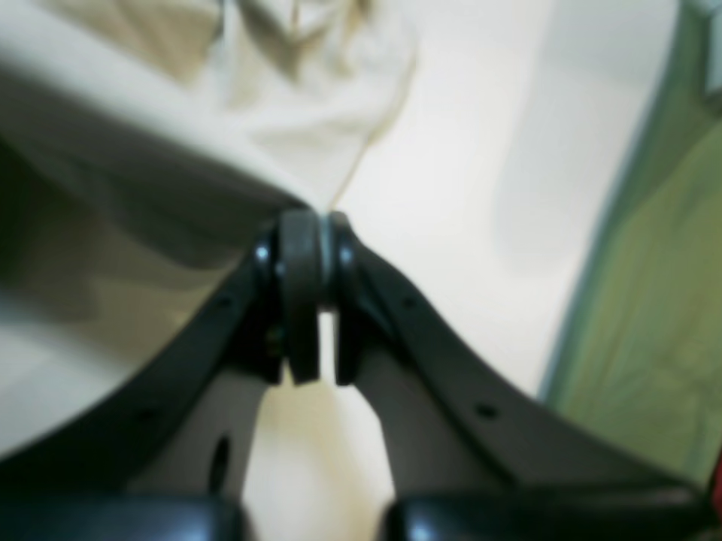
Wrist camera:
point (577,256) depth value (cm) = 30.0
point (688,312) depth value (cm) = 33.3
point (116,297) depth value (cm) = 18.3
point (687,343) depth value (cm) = 33.1
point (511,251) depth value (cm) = 27.9
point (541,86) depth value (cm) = 30.1
